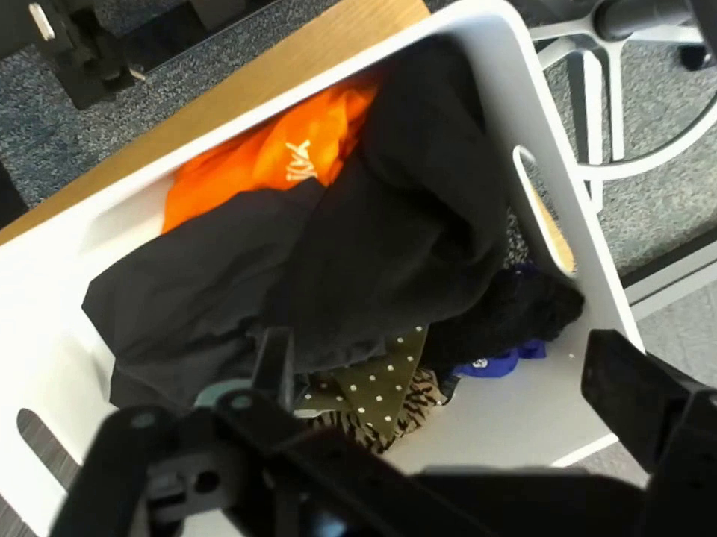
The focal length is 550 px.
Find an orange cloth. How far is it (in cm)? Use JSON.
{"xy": [275, 156], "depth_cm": 38.9}
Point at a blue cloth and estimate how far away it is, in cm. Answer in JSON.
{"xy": [500, 363], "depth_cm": 44.2}
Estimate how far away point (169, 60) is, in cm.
106.0
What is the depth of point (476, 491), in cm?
9.1
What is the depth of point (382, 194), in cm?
37.4
